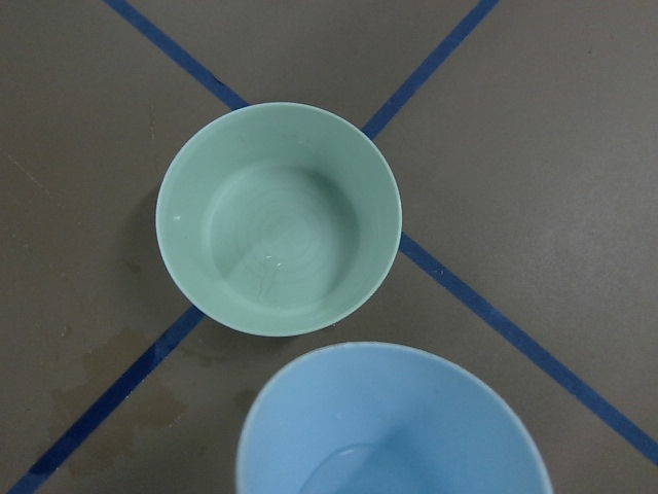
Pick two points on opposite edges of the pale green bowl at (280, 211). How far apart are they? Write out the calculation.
Actual size: about 12.0 cm
Opposite edges: (156, 219), (400, 219)
Size in pixels = 400 - 156 = 244 px
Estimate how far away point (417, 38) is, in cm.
31.1
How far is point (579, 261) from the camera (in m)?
0.276
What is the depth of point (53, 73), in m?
0.300
